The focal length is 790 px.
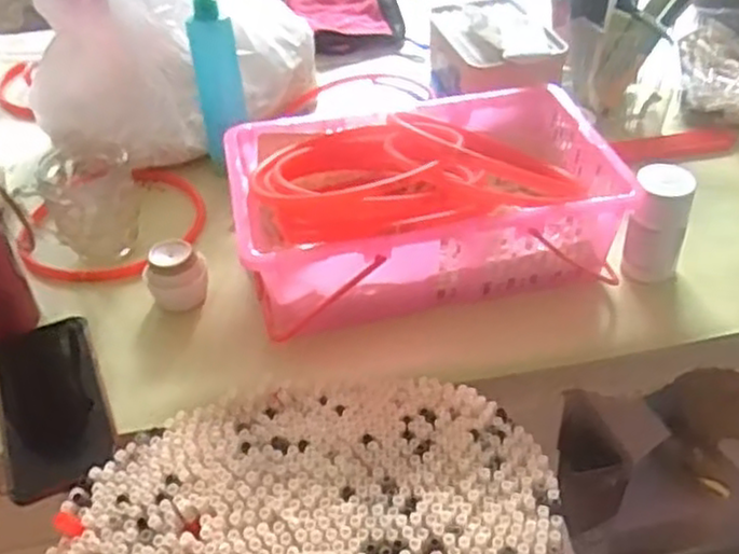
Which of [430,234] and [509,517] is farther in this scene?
[430,234]

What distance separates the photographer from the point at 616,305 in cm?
67.3

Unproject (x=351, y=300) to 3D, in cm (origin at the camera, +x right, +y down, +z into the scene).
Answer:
(-1.5, 1.9, 63.4)

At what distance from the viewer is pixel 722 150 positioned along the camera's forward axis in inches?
33.85

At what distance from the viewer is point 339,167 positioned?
737mm

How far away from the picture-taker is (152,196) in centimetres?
83.8

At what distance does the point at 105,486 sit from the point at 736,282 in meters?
0.54

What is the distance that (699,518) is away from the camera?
93.2 cm

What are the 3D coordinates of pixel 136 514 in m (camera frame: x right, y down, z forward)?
(-0.146, 0.150, 0.502)

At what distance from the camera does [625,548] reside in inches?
37.69

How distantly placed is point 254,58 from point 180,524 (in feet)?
1.79

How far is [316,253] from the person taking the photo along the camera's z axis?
0.59 m

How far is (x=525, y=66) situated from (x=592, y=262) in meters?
0.25

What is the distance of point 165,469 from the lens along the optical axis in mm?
532

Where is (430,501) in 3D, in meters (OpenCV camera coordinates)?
(0.039, 0.141, 0.493)

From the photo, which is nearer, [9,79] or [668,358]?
[668,358]

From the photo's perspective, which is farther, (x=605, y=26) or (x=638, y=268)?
(x=605, y=26)

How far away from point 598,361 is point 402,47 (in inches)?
24.01

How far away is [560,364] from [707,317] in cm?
13.5

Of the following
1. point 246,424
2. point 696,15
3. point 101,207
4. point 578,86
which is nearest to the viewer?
point 246,424

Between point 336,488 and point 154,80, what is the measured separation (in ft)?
1.77

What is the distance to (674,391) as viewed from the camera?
0.96 m

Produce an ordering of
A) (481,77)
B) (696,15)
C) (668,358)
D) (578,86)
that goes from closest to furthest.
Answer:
(668,358) → (481,77) → (578,86) → (696,15)
